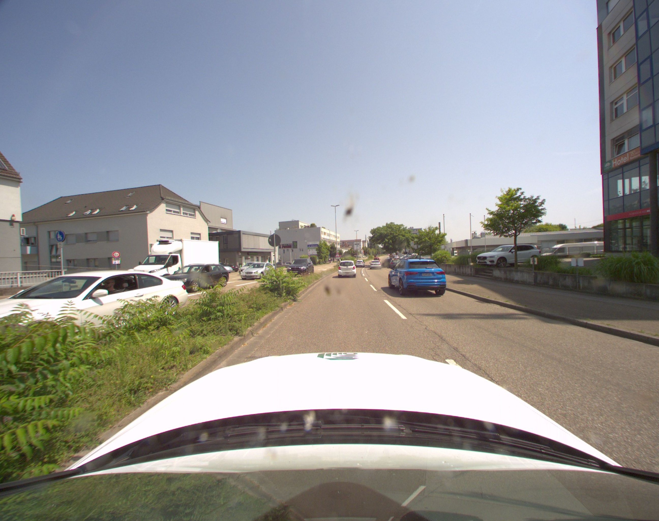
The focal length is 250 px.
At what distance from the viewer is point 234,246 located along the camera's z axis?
45.0 meters

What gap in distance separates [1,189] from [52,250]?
65.8 ft

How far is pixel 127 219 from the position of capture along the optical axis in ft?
96.2

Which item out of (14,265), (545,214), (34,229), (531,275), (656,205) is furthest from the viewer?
(34,229)

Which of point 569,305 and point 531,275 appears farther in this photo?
point 531,275

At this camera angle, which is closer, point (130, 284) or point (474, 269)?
point (130, 284)

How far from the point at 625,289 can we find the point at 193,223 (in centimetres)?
4103

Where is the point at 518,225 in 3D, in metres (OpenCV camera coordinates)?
(10.91, -1.94, 14.57)

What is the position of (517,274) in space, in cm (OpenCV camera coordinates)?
(982, 81, 1322)

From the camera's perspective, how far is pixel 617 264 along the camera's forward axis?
806 centimetres

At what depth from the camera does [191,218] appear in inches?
1389

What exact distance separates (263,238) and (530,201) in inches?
1842

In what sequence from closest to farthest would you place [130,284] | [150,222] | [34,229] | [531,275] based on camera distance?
[130,284] < [531,275] < [150,222] < [34,229]

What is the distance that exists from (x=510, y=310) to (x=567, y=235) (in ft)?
167

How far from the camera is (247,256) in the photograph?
48752 mm

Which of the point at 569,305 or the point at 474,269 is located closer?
the point at 569,305

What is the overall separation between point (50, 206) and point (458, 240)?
68.0 m

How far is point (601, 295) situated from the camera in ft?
26.8

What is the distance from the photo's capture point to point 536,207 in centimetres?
1263

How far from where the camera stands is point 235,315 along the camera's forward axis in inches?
204

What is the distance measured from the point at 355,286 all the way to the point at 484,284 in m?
6.82

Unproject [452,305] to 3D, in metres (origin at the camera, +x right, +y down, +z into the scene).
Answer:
(3.78, 1.48, 7.89)

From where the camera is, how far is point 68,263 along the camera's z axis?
105 ft
